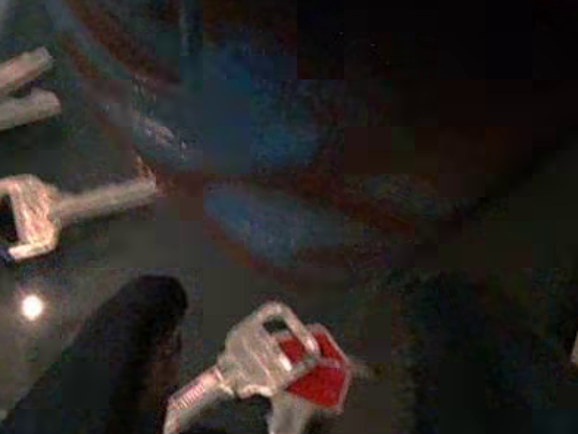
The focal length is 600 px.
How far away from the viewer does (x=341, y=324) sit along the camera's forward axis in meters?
0.152

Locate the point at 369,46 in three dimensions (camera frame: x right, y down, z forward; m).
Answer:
(0.025, -0.053, 0.190)

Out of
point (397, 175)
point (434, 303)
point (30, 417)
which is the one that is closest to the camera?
point (30, 417)

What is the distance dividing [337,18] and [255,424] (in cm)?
12.7

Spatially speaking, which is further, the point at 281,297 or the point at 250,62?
the point at 250,62

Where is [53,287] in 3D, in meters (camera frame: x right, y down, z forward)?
(-0.059, 0.018, 0.144)

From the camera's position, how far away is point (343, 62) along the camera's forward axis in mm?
187

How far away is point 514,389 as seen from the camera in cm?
7.1

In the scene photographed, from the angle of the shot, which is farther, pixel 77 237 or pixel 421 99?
pixel 421 99

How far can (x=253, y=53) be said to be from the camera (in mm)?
183

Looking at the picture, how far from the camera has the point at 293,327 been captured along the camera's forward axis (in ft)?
0.475

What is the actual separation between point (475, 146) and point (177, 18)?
99 millimetres

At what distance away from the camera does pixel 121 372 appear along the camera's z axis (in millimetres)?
71

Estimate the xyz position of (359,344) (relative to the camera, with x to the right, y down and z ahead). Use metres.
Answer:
(0.018, 0.033, 0.151)

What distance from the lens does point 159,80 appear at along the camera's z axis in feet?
0.570

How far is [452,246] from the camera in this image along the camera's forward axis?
0.548ft

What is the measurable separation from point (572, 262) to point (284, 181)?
0.276 feet

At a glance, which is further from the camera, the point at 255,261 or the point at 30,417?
the point at 255,261

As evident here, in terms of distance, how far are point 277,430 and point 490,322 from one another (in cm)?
7.2

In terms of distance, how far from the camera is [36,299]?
0.467 feet

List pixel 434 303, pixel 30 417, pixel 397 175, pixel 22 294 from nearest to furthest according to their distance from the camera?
pixel 30 417
pixel 434 303
pixel 22 294
pixel 397 175

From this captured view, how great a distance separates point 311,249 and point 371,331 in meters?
0.027

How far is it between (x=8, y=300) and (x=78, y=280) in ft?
0.058
